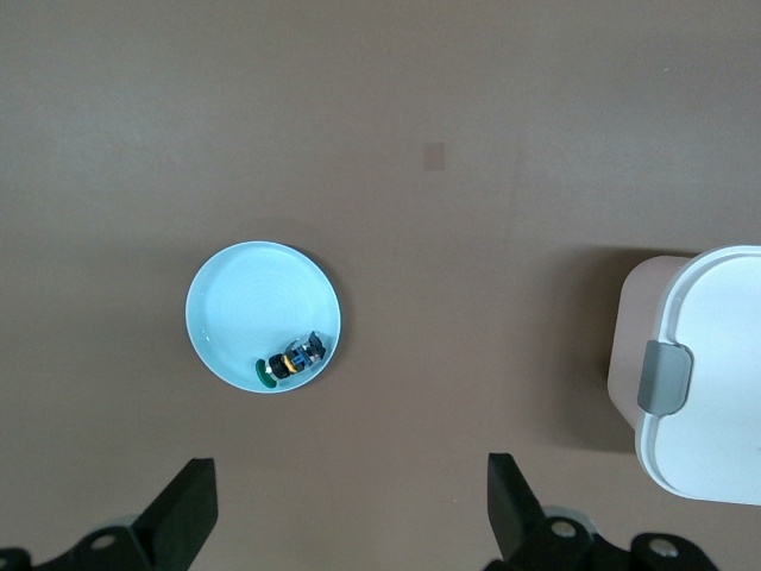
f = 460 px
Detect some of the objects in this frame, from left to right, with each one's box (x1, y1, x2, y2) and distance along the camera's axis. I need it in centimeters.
1. light blue plate: [185, 241, 341, 393], 55.6 cm
2. small toy figure: [256, 331, 326, 388], 53.1 cm
3. white plastic container: [609, 246, 761, 506], 39.2 cm

